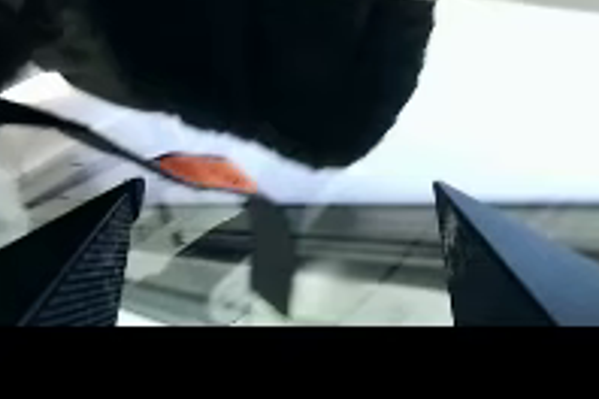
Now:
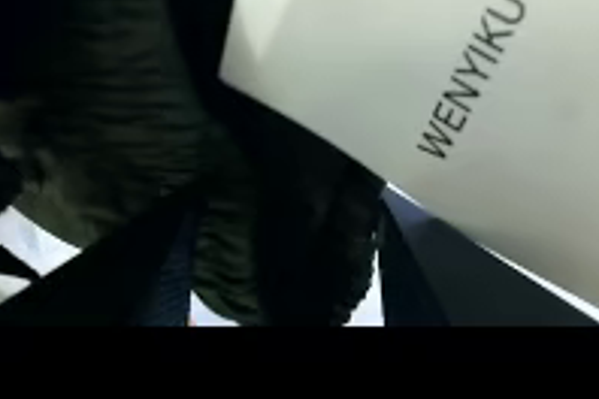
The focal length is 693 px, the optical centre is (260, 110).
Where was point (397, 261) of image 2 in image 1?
on the gripper
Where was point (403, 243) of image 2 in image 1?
on the gripper
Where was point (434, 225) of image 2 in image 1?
on the gripper
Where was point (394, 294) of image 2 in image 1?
on the gripper
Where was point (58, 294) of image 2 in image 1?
on the gripper
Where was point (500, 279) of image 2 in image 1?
on the gripper
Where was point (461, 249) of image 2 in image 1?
on the gripper
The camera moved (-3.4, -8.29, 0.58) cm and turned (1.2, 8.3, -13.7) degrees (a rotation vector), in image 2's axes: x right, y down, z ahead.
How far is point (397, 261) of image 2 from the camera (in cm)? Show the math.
Same point in image 1: it moves with the camera, so can't triangulate
Depth ≈ 13.8 cm
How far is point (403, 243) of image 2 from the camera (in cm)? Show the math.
Same point in image 1: it moves with the camera, so can't triangulate
Depth ≈ 13.2 cm
